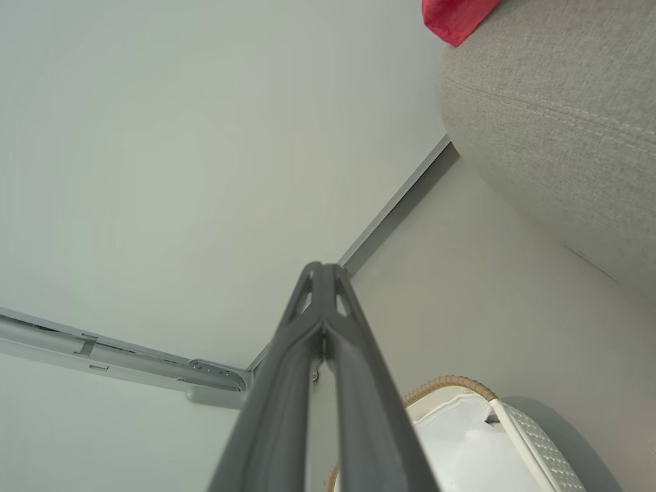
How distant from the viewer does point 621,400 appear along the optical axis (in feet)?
1.241

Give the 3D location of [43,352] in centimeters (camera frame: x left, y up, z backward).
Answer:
(57.6, -21.7, -63.6)

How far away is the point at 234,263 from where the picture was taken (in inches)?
29.53

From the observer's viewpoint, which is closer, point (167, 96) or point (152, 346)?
point (167, 96)

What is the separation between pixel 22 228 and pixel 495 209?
0.876 m

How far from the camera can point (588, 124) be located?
0.197 m

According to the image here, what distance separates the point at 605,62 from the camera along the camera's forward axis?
185mm

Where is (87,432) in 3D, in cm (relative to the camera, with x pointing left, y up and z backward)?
(44.9, -34.9, -59.0)

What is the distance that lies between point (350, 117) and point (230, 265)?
407 millimetres

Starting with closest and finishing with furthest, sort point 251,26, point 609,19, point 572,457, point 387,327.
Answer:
point 609,19
point 572,457
point 251,26
point 387,327

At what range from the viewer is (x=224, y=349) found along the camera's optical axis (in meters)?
0.898

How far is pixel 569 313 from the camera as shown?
1.495ft

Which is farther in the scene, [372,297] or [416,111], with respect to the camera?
[372,297]

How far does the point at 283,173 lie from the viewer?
657 millimetres

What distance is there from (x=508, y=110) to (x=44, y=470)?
81.1 centimetres

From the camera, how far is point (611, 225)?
21.3cm

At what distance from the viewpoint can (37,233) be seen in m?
0.602

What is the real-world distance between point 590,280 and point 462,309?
0.616ft

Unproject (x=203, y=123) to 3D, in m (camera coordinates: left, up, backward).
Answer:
(0.217, 0.215, -0.575)

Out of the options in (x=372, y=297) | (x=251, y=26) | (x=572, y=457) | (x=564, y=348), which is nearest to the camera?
(x=572, y=457)

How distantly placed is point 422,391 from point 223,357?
658 mm

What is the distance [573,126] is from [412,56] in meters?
0.460

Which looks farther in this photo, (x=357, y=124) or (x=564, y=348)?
(x=357, y=124)
